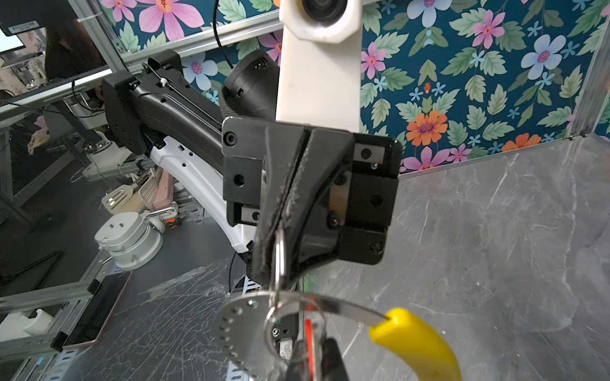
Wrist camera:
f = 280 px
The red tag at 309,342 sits 86 millimeters from the camera.
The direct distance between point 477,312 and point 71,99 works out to 997 millimeters.
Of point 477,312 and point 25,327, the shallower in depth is point 477,312.
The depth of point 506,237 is 501 millimeters.
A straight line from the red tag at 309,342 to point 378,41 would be 632 millimeters long.
